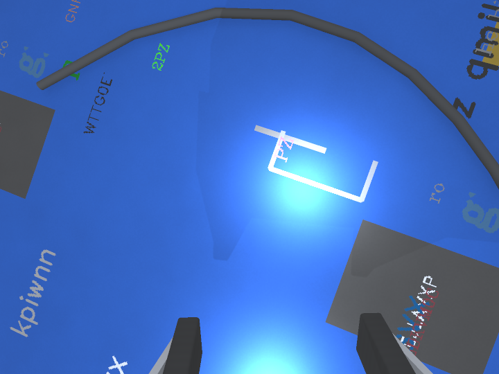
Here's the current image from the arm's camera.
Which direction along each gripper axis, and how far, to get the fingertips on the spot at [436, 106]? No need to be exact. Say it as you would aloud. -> Right by seventy-one millimetres; up by seventy-four millimetres; forward by fifty-two millimetres.
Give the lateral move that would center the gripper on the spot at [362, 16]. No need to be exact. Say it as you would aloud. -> Right by forty-two millimetres.
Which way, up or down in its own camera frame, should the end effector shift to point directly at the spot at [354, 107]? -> Up.
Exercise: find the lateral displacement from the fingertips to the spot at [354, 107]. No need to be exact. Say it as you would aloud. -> Right by thirty-eight millimetres.
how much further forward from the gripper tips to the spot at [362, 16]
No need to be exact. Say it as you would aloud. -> Seventy-two millimetres.
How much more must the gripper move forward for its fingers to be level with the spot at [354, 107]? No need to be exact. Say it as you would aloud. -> Fifty-eight millimetres.
